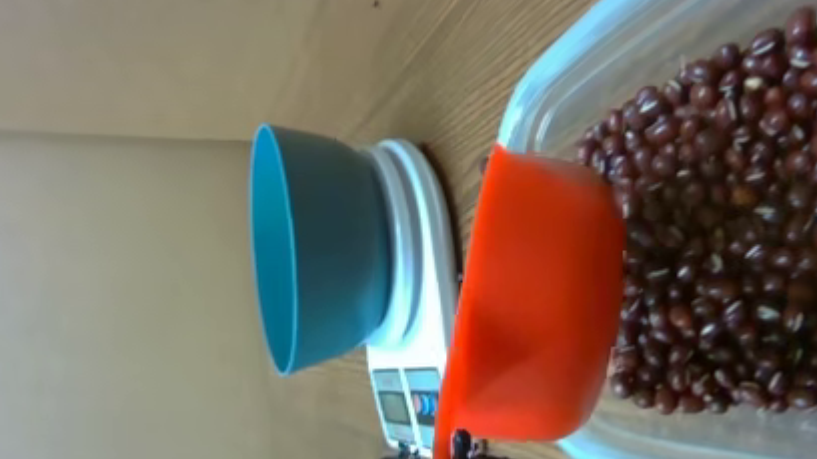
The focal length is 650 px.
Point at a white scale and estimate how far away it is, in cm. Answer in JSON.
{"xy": [407, 347], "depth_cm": 43.9}
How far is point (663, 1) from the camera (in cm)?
14.4
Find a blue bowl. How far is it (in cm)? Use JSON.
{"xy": [317, 207], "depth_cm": 36.9}
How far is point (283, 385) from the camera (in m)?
1.02
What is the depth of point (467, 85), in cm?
38.7
